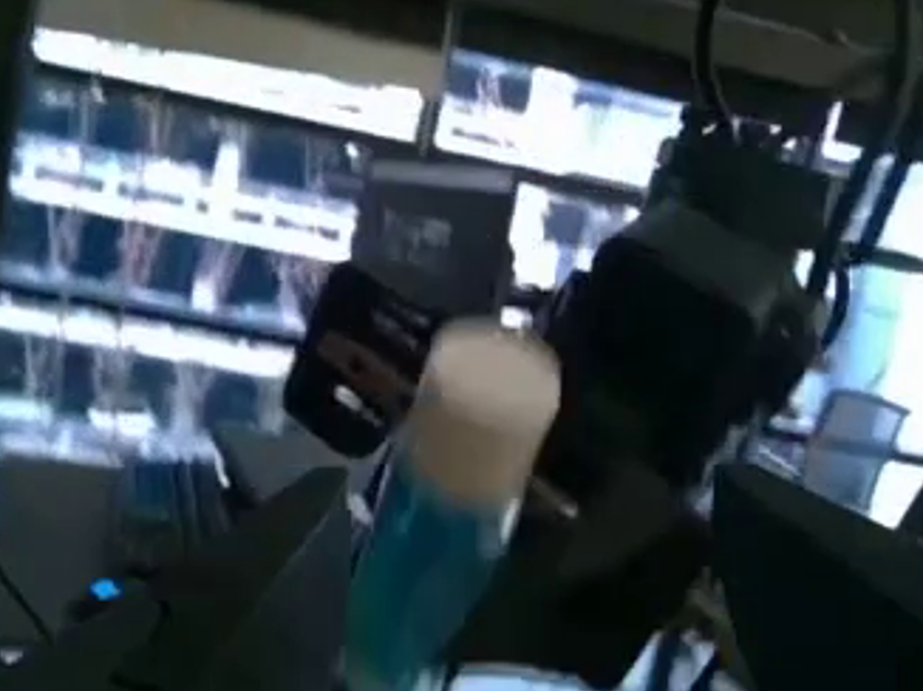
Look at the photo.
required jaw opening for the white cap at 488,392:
2 centimeters
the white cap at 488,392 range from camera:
14 centimeters
